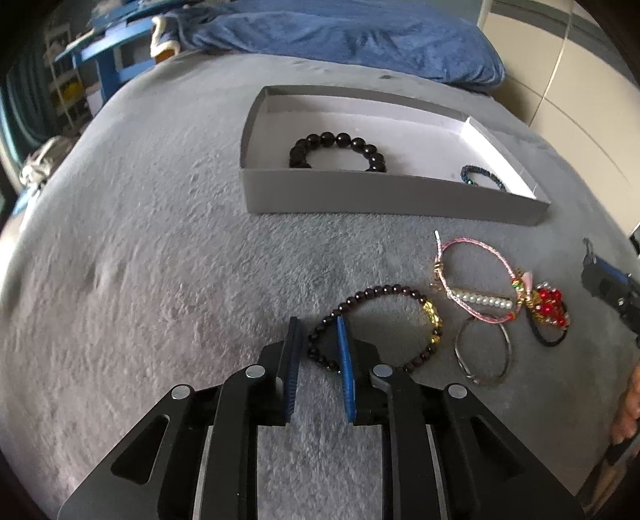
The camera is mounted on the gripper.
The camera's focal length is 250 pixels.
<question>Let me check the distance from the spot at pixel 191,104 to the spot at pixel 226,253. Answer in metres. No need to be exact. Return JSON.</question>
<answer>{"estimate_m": 0.30}</answer>
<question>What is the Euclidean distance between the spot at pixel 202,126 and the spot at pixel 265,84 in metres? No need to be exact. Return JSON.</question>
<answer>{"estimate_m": 0.19}</answer>
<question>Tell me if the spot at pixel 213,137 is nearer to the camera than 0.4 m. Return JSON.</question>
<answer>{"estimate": true}</answer>
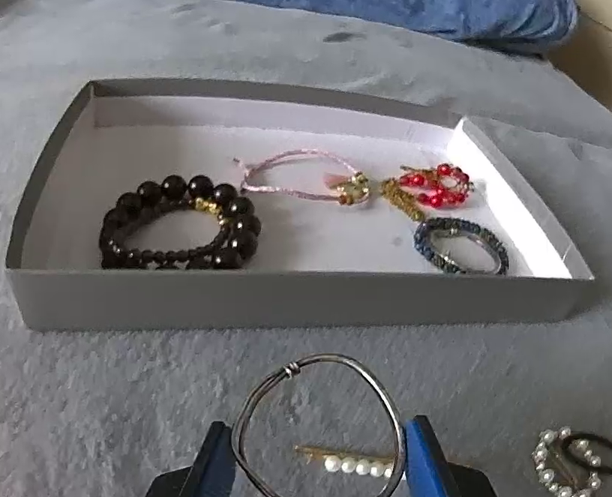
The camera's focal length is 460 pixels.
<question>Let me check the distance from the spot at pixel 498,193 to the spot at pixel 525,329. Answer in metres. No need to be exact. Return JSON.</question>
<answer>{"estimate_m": 0.12}</answer>
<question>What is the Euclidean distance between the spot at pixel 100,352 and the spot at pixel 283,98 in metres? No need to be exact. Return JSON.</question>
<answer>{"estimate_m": 0.22}</answer>
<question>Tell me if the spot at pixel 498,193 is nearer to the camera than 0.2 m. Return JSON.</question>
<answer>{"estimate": false}</answer>
